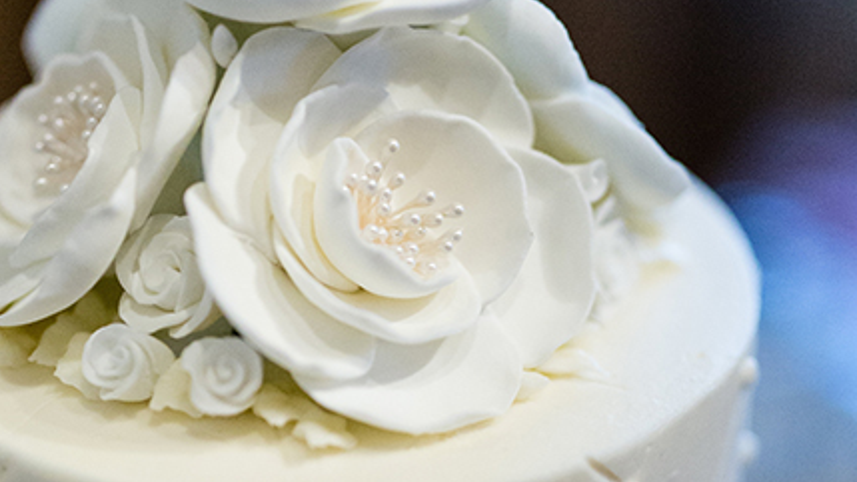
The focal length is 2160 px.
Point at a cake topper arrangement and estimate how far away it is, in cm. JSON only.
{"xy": [306, 153], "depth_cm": 36.9}
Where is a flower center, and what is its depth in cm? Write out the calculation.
Location: (404, 221)
Edges: (362, 171), (446, 263)
Apparent size = √((446 - 362)² + (263 - 171)²) = 125 px
True size ≈ 2.2 cm
Distance from the camera = focal length × true size / apparent size = 2160 × 2.2 / 125 = 38.0 cm
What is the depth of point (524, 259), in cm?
37.7
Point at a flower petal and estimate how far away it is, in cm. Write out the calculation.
Location: (256, 123)
Edges: (226, 223), (288, 29)
Apparent size = √((288 - 226)² + (223 - 29)²) = 204 px
True size ≈ 3.5 cm
Distance from the camera = focal length × true size / apparent size = 2160 × 3.5 / 204 = 37.1 cm
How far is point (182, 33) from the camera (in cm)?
37.9
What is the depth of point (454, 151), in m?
0.375
